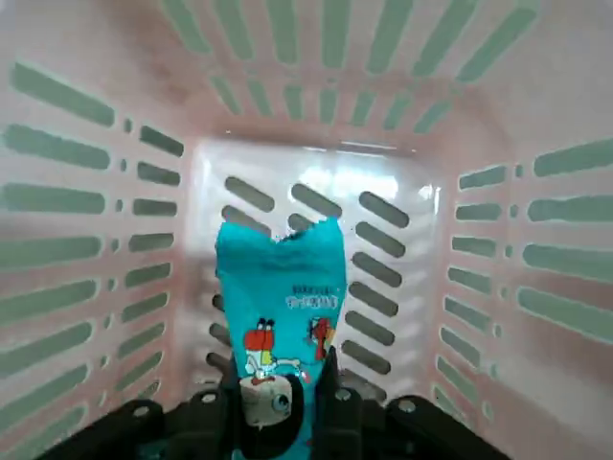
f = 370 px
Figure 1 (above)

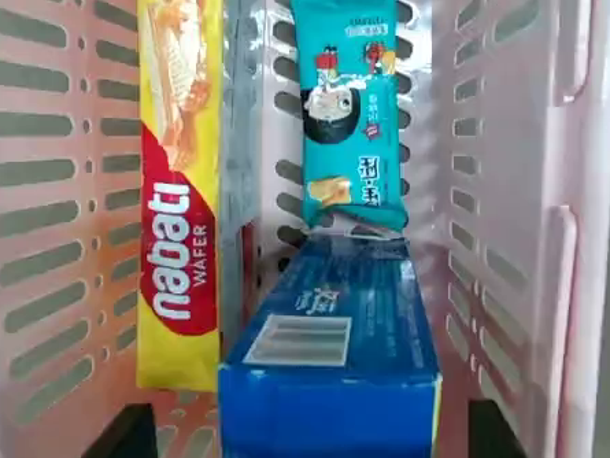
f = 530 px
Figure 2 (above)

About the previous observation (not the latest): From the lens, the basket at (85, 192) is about 133 millimeters away.
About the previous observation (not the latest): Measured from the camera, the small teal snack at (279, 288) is 132 millimeters away.
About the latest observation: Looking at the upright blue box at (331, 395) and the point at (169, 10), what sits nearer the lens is the upright blue box at (331, 395).
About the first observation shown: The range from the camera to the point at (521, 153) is 149 millimeters.
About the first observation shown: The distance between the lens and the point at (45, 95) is 110 millimeters.
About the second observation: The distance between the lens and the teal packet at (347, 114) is 247 millimeters.
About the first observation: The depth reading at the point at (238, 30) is 121 millimeters.
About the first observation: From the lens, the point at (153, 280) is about 192 millimeters away.
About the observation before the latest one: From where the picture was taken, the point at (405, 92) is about 154 millimeters away.
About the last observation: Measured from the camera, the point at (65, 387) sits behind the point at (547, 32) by 75 millimeters.
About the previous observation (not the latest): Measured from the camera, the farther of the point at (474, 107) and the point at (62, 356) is the point at (474, 107).
